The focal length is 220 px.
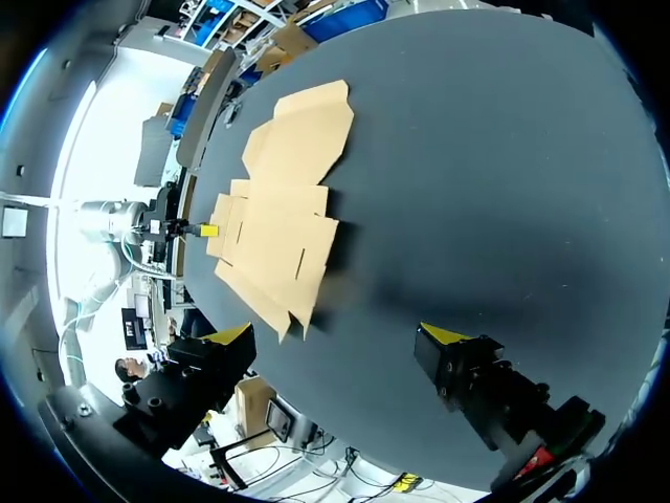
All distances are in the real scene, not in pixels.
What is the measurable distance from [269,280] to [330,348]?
0.468 feet

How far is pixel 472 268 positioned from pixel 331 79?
1.181 ft

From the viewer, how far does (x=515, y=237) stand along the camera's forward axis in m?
0.143

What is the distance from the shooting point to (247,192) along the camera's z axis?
398 millimetres

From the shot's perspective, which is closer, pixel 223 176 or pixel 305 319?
pixel 305 319

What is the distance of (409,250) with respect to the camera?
20.4 centimetres

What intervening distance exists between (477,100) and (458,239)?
0.521 feet

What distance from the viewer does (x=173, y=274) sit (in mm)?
1157

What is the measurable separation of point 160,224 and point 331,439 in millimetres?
1252

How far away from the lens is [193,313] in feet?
4.379

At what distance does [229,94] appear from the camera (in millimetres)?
2144

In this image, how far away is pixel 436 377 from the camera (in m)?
0.079

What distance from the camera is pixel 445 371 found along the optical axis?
72 millimetres

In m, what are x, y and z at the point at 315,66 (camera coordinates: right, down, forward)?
(-0.044, -0.374, 0.327)

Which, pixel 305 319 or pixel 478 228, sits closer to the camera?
pixel 478 228

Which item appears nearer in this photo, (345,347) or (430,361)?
(430,361)

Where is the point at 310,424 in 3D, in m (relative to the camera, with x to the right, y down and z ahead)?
(-0.146, 0.927, 0.910)

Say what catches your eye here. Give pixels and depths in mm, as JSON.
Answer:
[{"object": "dark tabletop", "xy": [503, 189], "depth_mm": 150}, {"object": "box", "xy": [277, 205], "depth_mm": 329}]
